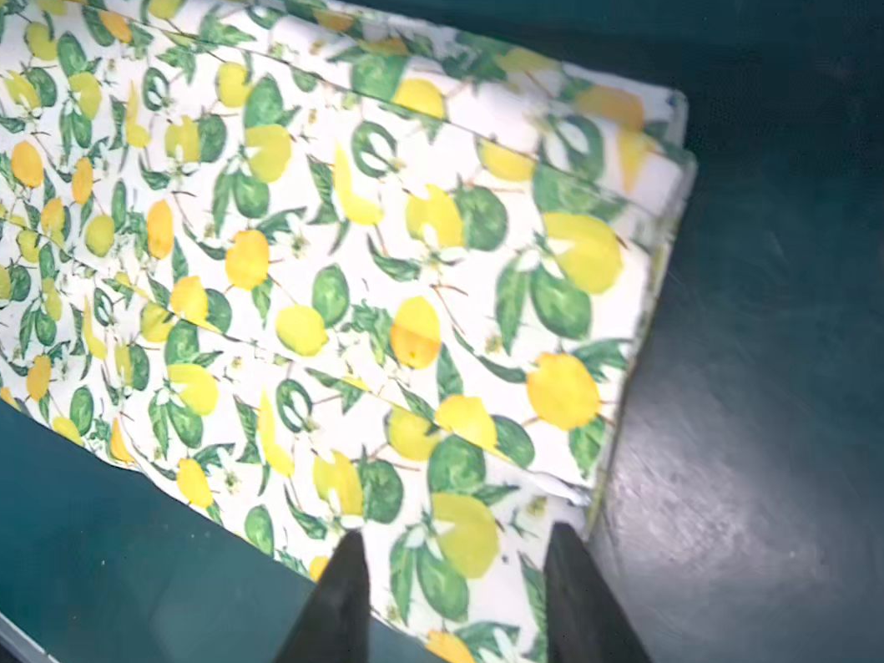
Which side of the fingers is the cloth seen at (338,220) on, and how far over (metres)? Left by 0.040 metres
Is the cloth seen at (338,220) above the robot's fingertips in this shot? Yes
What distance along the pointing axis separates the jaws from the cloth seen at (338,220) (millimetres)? 118 millimetres
